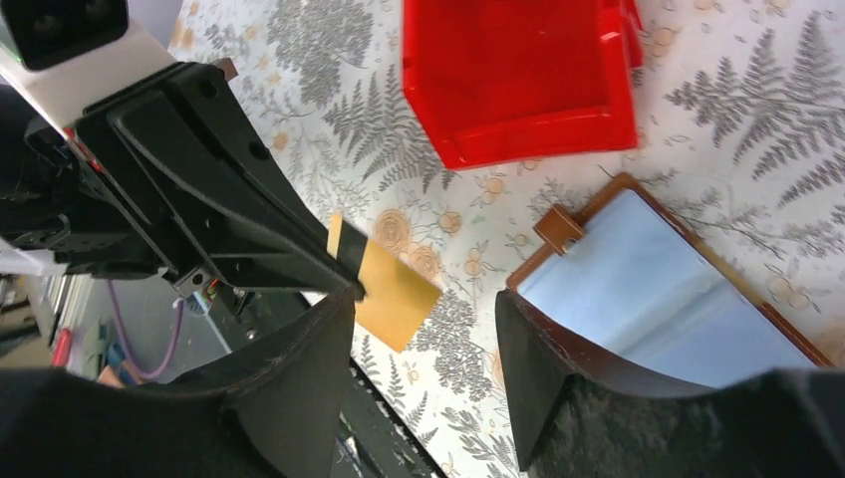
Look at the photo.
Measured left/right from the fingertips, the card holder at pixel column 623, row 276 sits 4 inches to the right.
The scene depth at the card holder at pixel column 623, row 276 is 10 inches.
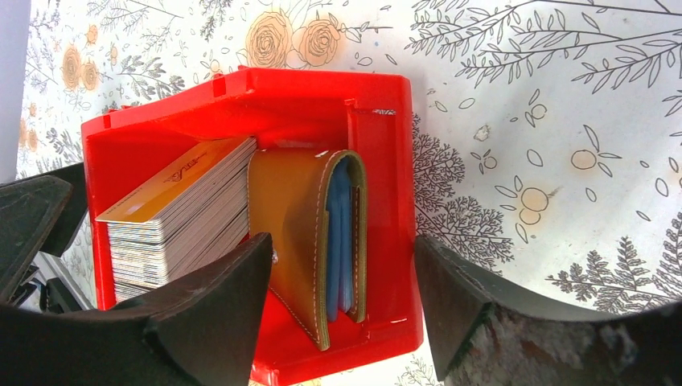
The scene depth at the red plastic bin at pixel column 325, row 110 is 6 inches.
